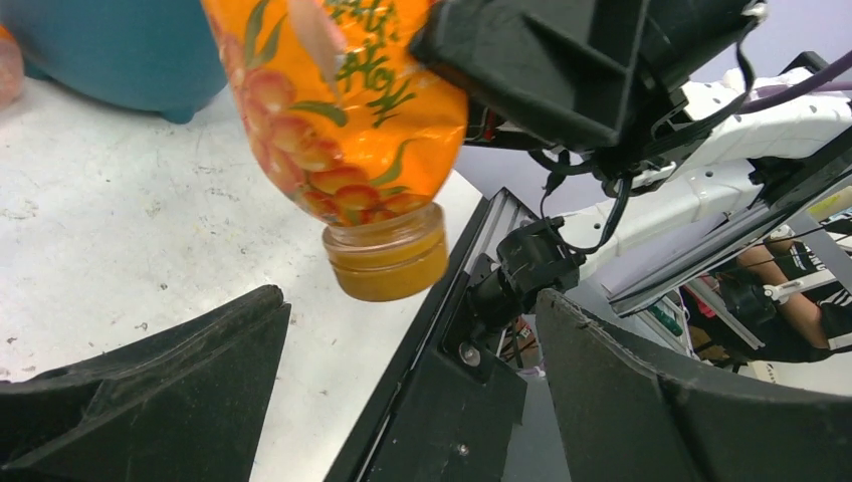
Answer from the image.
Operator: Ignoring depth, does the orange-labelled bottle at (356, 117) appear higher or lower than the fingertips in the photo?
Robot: higher
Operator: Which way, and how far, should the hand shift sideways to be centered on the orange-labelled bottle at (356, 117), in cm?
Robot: 1.1 centimetres left
